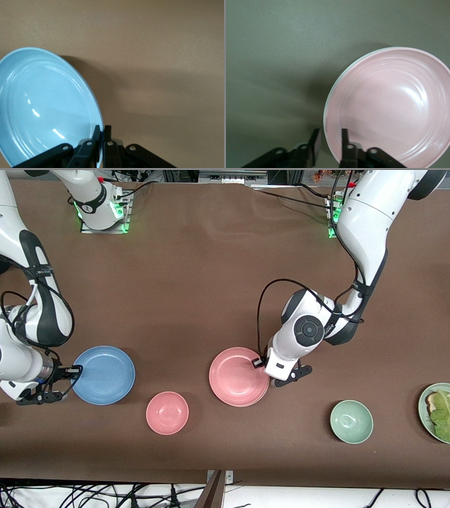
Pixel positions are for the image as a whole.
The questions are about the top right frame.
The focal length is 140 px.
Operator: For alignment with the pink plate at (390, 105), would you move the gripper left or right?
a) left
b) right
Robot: b) right
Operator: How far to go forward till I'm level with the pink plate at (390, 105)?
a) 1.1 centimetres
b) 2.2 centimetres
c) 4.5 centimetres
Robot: c) 4.5 centimetres
